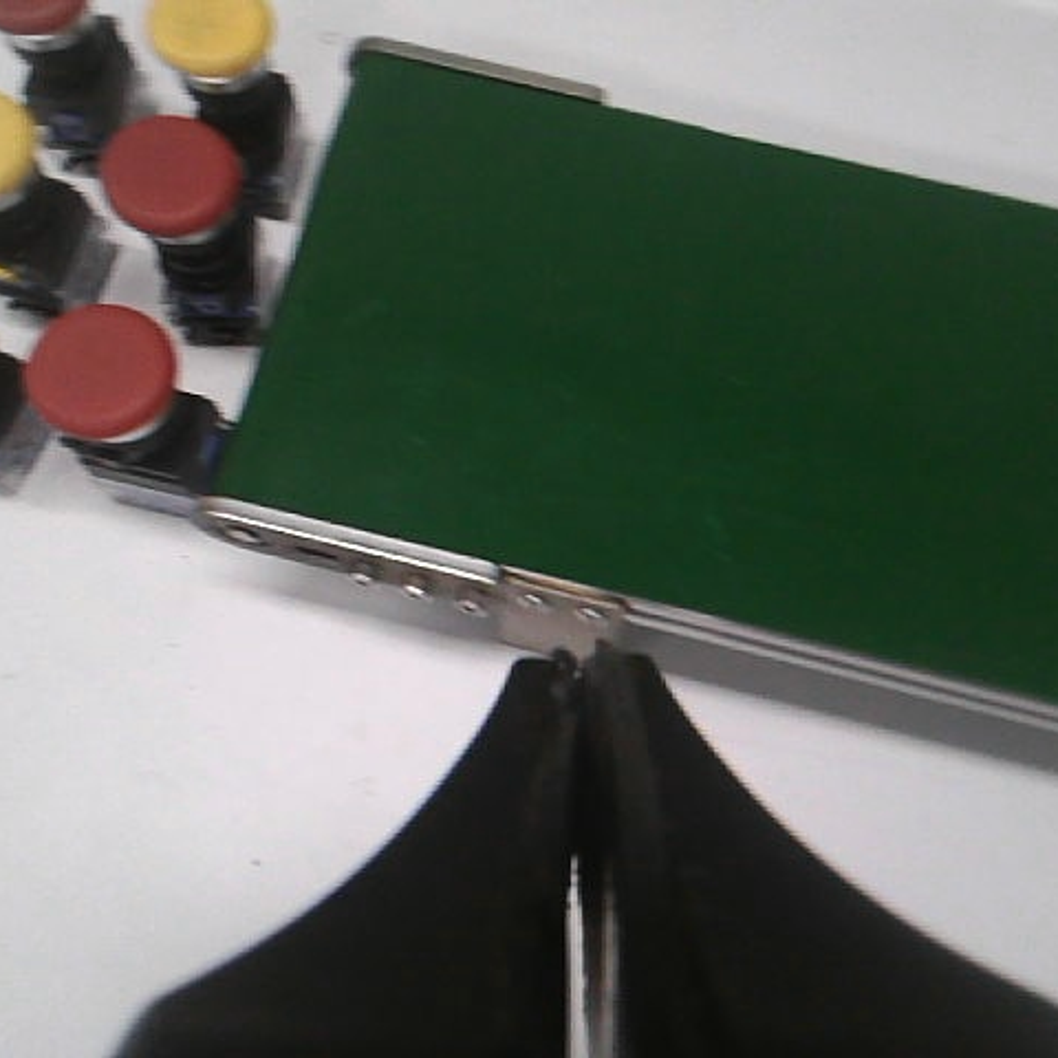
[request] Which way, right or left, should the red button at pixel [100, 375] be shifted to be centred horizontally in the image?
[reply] right
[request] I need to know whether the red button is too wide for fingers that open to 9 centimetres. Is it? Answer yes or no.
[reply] No
